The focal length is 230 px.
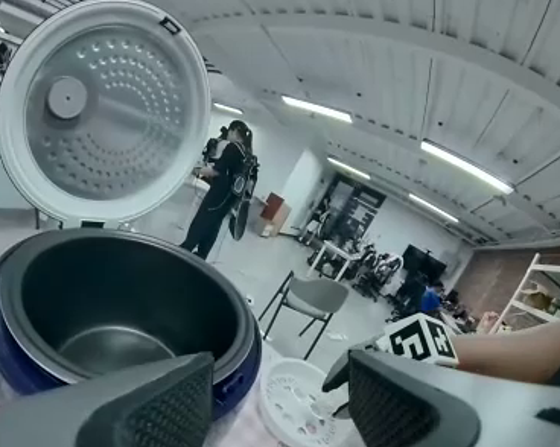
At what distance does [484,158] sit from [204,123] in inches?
149.38

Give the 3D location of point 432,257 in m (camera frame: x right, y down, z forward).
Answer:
(3.384, 0.714, 4.518)

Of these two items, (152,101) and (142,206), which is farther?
(142,206)

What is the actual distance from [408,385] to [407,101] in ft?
11.281

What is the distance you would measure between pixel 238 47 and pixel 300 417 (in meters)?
4.281

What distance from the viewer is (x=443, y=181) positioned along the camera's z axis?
3881 millimetres

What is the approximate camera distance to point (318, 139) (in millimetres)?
4997

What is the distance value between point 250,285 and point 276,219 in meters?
2.356

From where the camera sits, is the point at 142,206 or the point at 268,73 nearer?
the point at 142,206

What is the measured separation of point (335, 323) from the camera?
296.3 cm

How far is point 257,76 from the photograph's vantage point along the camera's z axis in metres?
3.891

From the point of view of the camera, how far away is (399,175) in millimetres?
4726

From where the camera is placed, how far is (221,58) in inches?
140.69

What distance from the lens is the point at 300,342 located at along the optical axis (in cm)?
215.1

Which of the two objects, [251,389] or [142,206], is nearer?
[142,206]

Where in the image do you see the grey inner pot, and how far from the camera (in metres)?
(107, 306), 0.262 metres

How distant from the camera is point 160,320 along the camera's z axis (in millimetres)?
298

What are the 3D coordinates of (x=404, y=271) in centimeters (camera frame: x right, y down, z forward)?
(274.4, 103.1, 466.1)
